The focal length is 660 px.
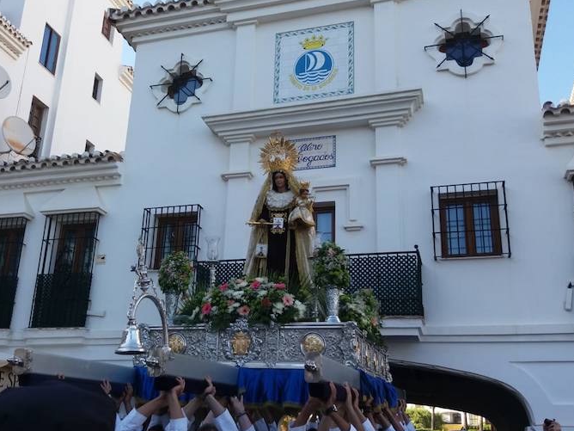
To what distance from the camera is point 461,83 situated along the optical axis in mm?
12443

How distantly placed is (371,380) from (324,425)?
2.45 meters

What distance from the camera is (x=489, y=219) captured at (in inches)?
451

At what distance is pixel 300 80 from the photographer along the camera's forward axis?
13.3 m

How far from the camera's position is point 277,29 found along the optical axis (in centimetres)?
1396

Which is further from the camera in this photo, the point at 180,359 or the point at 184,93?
the point at 184,93

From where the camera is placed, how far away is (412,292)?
10817 millimetres

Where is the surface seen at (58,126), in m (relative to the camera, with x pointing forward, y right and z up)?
(21.05, -7.36, 2.87)

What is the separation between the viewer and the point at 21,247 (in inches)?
542

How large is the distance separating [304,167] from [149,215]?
3271 millimetres

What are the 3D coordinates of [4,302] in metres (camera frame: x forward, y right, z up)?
(13.30, -5.76, -1.77)

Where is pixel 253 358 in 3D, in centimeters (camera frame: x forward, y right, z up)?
(715, -37, -154)

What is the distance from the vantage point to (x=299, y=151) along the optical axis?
12833mm

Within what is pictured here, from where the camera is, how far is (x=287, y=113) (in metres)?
12.7

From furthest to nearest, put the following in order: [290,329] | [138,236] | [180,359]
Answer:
[138,236], [290,329], [180,359]

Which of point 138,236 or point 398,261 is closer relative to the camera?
point 398,261

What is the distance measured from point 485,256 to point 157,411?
756 cm

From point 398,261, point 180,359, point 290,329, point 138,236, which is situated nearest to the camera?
point 180,359

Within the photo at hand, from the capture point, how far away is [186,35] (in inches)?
578

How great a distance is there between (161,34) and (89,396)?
561 inches

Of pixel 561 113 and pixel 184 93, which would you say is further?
pixel 184 93

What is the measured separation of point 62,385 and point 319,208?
10881 millimetres

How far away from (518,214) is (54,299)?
8.86 metres
